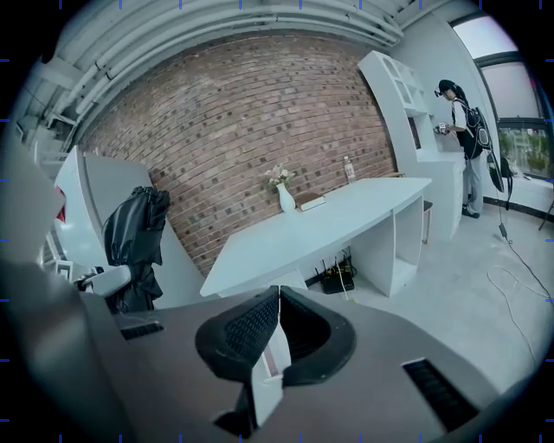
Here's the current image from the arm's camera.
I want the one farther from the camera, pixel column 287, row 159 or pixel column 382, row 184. Comparing pixel column 382, row 184 and pixel column 287, row 159, the more distant object is pixel column 287, row 159.
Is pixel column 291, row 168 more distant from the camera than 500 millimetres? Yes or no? yes
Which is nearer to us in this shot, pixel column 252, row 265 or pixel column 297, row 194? Between pixel column 252, row 265 and pixel column 297, row 194, the one that comes first in depth is pixel column 252, row 265.
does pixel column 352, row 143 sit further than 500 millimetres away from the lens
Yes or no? yes
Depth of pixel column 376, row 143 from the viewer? The distance from the camera to pixel column 376, row 143 is 1007 millimetres.
